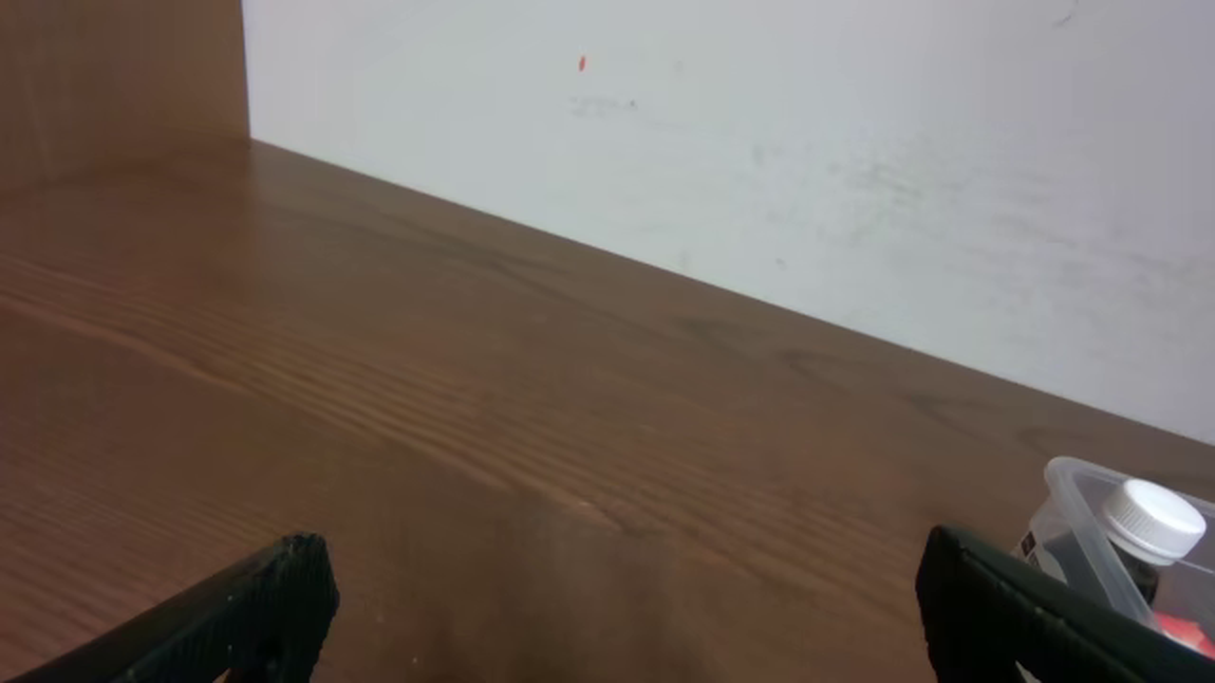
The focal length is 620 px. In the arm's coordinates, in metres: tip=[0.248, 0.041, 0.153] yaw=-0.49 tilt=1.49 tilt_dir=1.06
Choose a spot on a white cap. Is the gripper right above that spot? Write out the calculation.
White cap: pixel (1153, 522)
Where the gripper would land: below the image
Error right in the image ≈ 0.238 m
Error up in the image ≈ 0.109 m
Image right, in the arm's axes = (cos(yaw), sin(yaw)) = (cos(-0.49), sin(-0.49)) = (0.882, -0.471)
Image up, in the arm's axes = (-sin(yaw), cos(yaw)) = (0.471, 0.882)
Move = error right * image right + error up * image up = 0.238 * (0.882, -0.471) + 0.109 * (0.471, 0.882) = (0.261, -0.016) m
New position = tip + move = (0.248, 0.041) + (0.261, -0.016) = (0.509, 0.025) m
Distance to move = sqrt(0.261^2 + (-0.016)^2) = 0.261 m
Lined up (within 0.02 m)? 0.261 >= 0.02, so no
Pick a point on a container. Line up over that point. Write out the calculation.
Container: pixel (1065, 547)
Where the gripper would land: below the image
Error right in the image ≈ 0.226 m
Error up in the image ≈ 0.118 m
Image right, in the arm's axes = (cos(yaw), sin(yaw)) = (cos(-0.49), sin(-0.49)) = (0.882, -0.471)
Image up, in the arm's axes = (-sin(yaw), cos(yaw)) = (0.471, 0.882)
Move = error right * image right + error up * image up = 0.226 * (0.882, -0.471) + 0.118 * (0.471, 0.882) = (0.255, -0.002) m
New position = tip + move = (0.248, 0.041) + (0.255, -0.002) = (0.503, 0.039) m
Distance to move = sqrt(0.255^2 + (-0.002)^2) = 0.255 m
Already lined up (within 0.02 m)? 0.255 >= 0.02, so no
